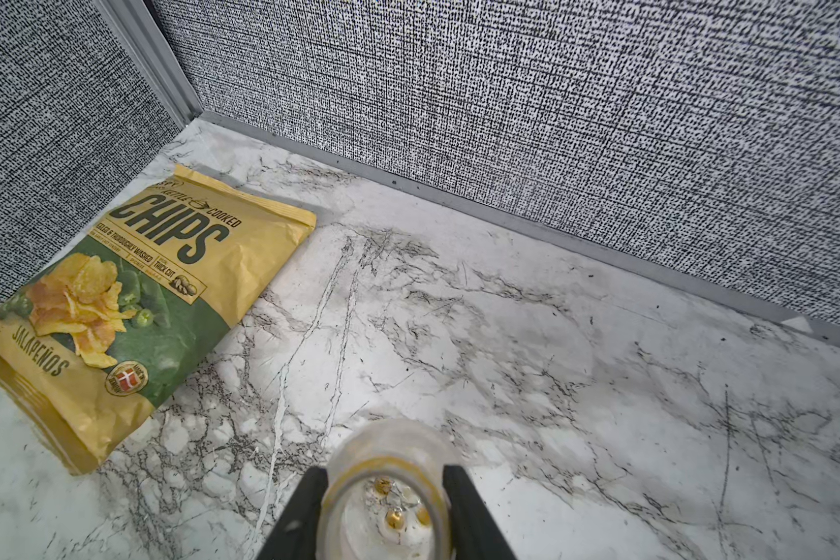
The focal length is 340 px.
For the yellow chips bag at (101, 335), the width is 0.156 m.
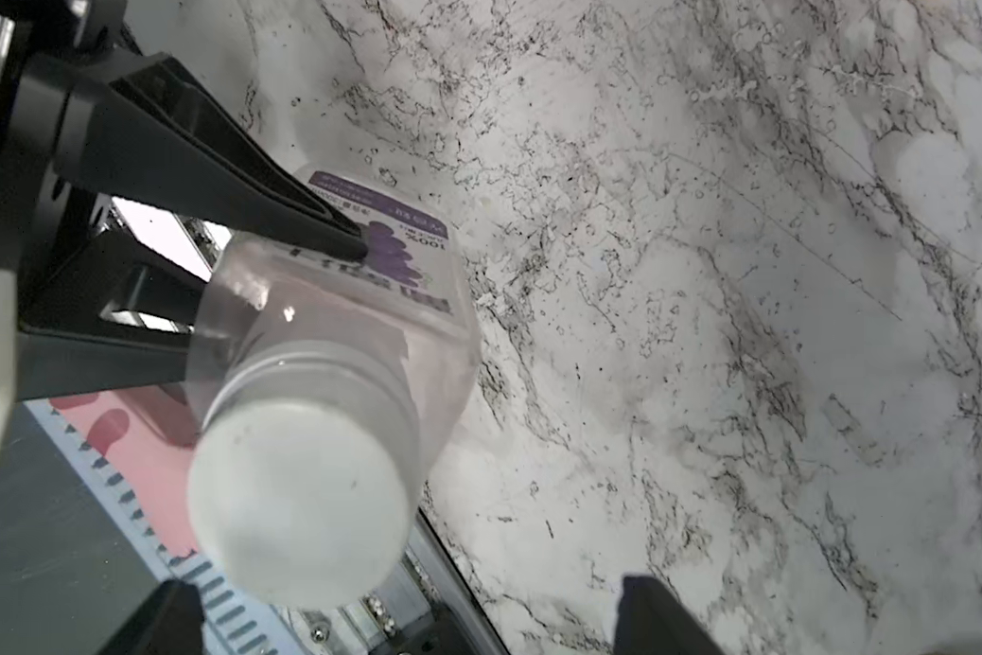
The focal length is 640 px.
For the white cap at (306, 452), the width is 0.038 m.
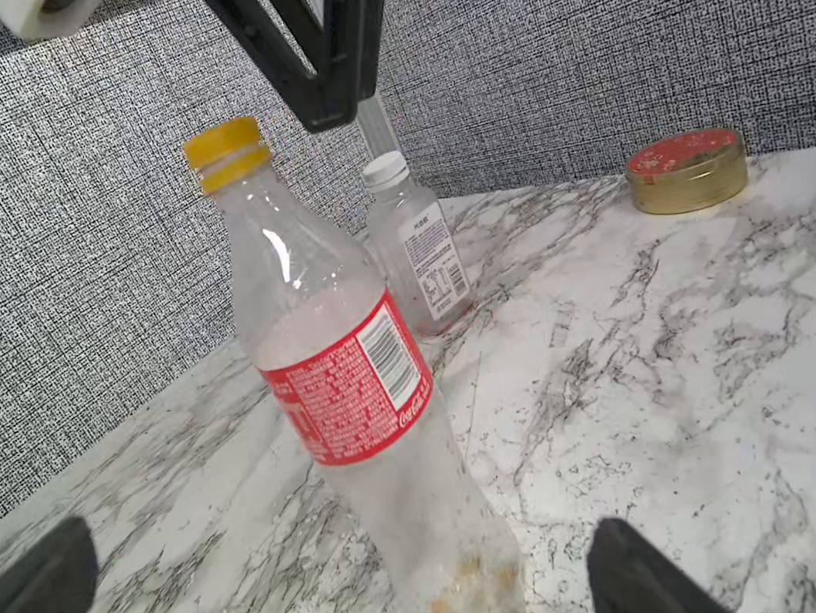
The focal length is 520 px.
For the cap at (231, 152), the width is 0.028 m.
